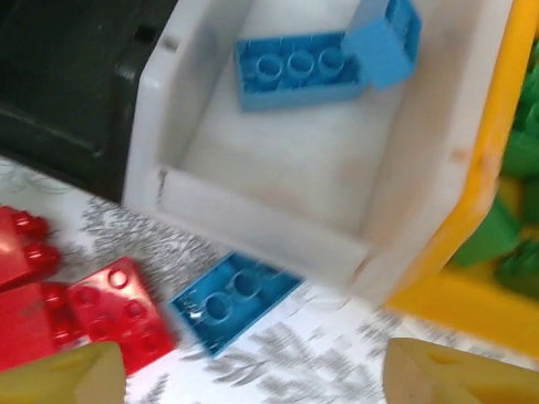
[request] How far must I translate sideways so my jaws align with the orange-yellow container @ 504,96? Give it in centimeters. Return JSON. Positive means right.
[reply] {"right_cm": 9.3}
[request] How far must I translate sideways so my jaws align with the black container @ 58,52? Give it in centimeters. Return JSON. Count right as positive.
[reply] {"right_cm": -10.4}
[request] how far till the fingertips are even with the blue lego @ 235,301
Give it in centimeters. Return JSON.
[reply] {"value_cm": 8.6}
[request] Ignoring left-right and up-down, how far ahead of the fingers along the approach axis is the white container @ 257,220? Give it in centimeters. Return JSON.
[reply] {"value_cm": 8.8}
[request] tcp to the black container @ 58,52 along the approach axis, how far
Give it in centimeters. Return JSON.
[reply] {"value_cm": 17.6}
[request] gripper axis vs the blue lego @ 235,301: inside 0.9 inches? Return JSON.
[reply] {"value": false}
